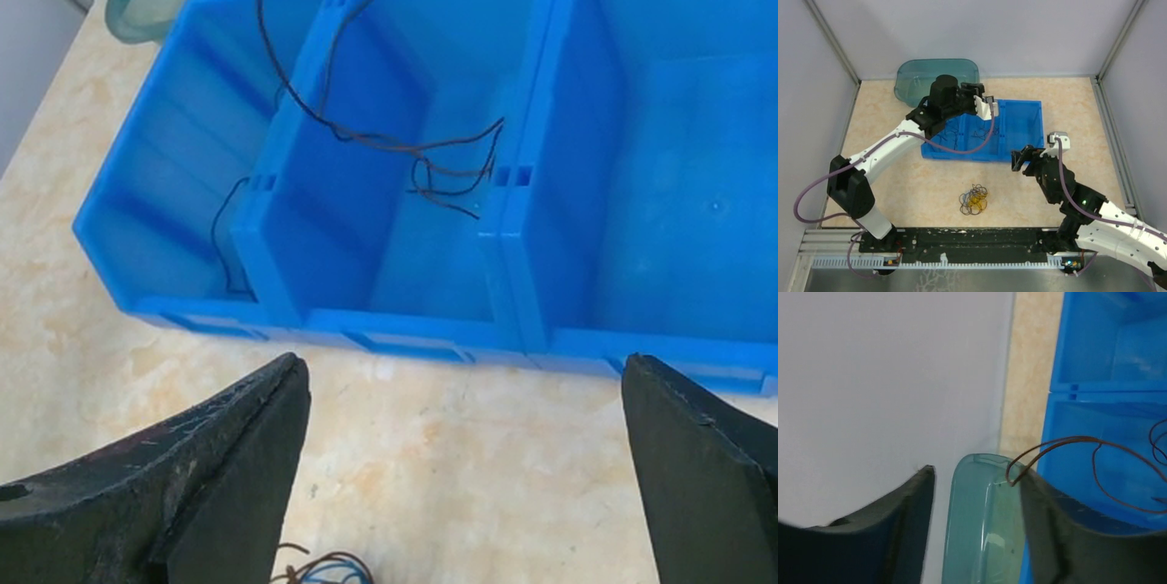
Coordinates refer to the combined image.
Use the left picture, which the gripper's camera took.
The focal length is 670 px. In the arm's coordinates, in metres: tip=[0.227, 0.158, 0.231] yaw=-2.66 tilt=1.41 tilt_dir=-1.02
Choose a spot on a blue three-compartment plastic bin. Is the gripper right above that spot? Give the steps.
Blue three-compartment plastic bin: pixel (525, 208)
Spot straight below the gripper: (648, 526)
Error right in the picture ≈ -0.018 m
Error up in the picture ≈ 0.117 m
Picture right, in the arm's axes = (cos(yaw), sin(yaw)) = (cos(-2.66), sin(-2.66)) = (-0.886, -0.463)
Picture up, in the arm's axes = (-sin(yaw), cos(yaw)) = (0.463, -0.886)
Move = error right × picture right + error up × picture up = -0.018 × (-0.886, -0.463) + 0.117 × (0.463, -0.886) = (0.070, -0.095) m
New position = tip + move = (0.227, 0.158) + (0.070, -0.095) = (0.297, 0.063) m
Distance to move = √(0.070² + (-0.095)²) = 0.118 m
Lined up (within 0.02 m)? 0.118 ≥ 0.02, so no
